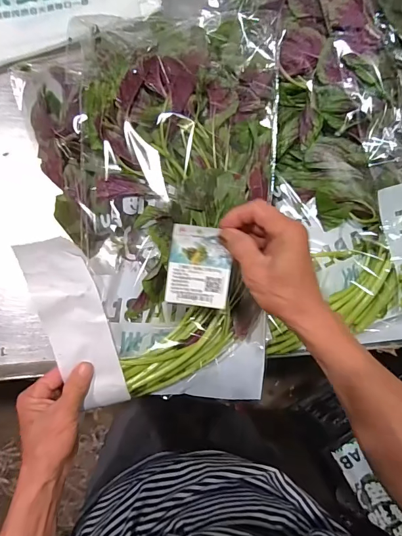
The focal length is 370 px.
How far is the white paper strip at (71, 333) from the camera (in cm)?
40.3
